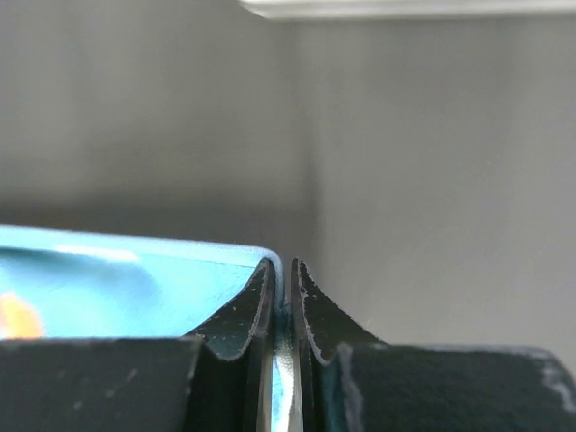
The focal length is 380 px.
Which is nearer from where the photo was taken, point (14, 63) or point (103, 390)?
point (103, 390)

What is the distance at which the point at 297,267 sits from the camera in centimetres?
13.1

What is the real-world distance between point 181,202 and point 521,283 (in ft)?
0.592

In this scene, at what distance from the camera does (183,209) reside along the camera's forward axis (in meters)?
0.204

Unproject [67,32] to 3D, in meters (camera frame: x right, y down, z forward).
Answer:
(-0.114, -0.095, 0.195)

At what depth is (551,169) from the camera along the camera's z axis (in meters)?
0.176

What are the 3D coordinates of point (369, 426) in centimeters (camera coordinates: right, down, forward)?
(0.6, 1.7, 2.9)

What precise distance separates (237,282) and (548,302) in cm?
15.6

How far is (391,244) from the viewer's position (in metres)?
0.193

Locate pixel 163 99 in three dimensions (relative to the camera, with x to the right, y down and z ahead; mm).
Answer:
(-64, -60, 194)

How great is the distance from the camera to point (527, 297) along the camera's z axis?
0.618 feet

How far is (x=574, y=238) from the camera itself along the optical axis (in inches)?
7.09

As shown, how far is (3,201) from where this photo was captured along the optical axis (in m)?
0.217

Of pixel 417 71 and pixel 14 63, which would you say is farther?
pixel 14 63

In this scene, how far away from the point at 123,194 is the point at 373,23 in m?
0.155

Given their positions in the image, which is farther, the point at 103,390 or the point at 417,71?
the point at 417,71

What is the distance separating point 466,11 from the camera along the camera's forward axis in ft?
0.516

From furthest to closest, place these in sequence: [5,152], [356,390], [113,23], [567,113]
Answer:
[5,152]
[113,23]
[567,113]
[356,390]

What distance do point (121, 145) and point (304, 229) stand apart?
0.107 meters

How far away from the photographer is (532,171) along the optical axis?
177mm

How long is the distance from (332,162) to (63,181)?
148mm

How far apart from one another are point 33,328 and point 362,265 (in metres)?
0.183

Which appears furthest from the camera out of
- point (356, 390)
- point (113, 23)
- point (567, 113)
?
point (113, 23)
